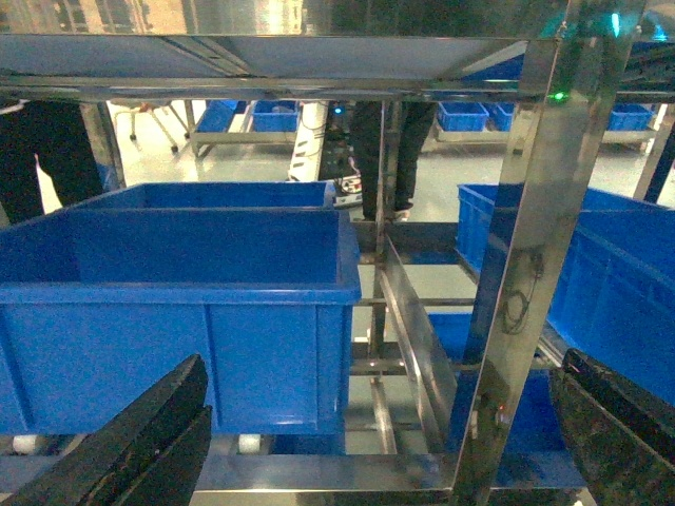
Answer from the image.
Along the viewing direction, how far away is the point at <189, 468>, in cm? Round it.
9

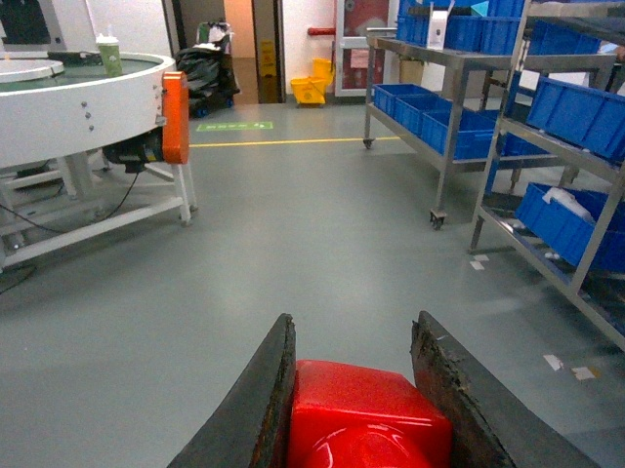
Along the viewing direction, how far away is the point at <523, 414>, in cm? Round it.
7

